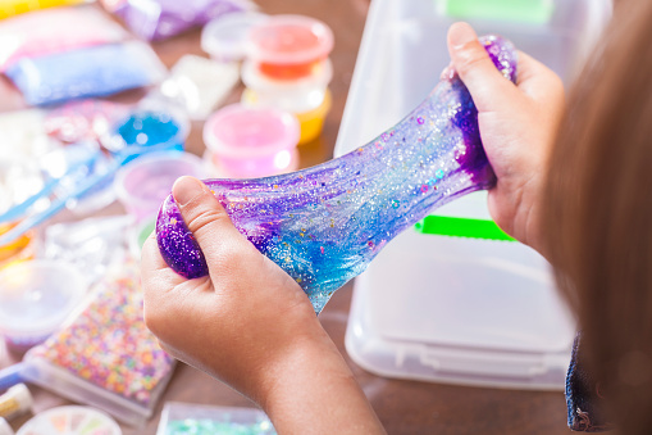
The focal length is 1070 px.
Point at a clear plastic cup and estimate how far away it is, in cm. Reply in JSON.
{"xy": [252, 141], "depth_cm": 67.8}
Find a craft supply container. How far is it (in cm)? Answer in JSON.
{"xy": [292, 96], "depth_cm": 71.4}
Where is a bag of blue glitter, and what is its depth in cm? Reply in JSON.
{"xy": [86, 72], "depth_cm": 74.9}
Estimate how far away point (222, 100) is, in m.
0.746
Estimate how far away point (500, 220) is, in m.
0.545
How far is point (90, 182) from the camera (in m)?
0.663
